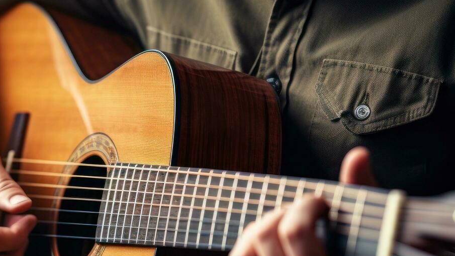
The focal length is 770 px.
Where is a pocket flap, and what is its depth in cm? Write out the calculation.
Pixel: (373, 95)
Edge pixels: (316, 90), (436, 100)
Span in the image = sqrt((436 - 316)**2 + (100 - 90)**2) = 120 px
Physical span ~ 10.1 cm
Depth = focal length * physical span / span in the image = 770 * 10.1 / 120 = 64.8 cm
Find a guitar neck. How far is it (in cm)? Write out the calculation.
Pixel: (234, 208)
Edge pixels: (102, 200), (394, 219)
Span in the image = sqrt((394 - 102)**2 + (219 - 200)**2) = 293 px
Physical span ~ 21.5 cm
Depth = focal length * physical span / span in the image = 770 * 21.5 / 293 = 56.5 cm
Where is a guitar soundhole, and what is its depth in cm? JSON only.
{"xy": [81, 212], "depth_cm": 70.3}
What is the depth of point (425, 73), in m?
0.628
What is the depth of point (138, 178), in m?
0.633
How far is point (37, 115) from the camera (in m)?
0.822
